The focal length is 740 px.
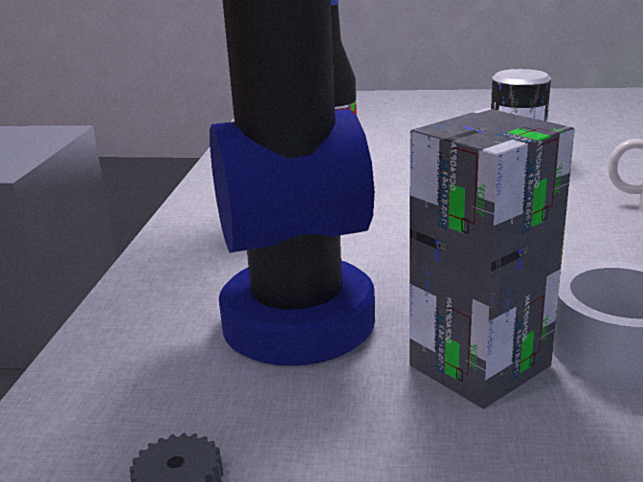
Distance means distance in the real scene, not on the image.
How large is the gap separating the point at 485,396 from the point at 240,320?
182 mm

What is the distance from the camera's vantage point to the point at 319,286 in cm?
54.5

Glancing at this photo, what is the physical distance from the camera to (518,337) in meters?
0.48

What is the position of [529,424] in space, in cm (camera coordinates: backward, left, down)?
(-46.7, -13.3, 11.7)

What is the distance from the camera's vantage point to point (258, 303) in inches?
21.95

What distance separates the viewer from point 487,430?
18.26 inches

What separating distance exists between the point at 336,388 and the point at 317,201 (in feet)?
0.43

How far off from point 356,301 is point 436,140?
6.23 inches

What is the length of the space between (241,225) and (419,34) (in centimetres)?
234.1

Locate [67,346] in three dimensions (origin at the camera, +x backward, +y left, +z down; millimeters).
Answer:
(-582, 197, 82)

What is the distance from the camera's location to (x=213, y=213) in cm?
81.8

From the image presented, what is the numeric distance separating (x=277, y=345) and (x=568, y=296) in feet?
0.69

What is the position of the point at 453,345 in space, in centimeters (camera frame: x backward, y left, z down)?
(-48.8, -8.8, 7.0)

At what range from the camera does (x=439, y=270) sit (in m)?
0.48

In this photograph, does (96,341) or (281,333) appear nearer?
(281,333)

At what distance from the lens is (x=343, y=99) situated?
2.504ft

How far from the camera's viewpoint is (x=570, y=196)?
0.82 meters

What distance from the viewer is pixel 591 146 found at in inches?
38.30

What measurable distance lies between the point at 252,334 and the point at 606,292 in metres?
0.27
